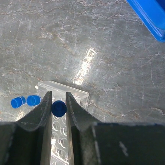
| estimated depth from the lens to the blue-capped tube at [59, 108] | 11.8 centimeters |
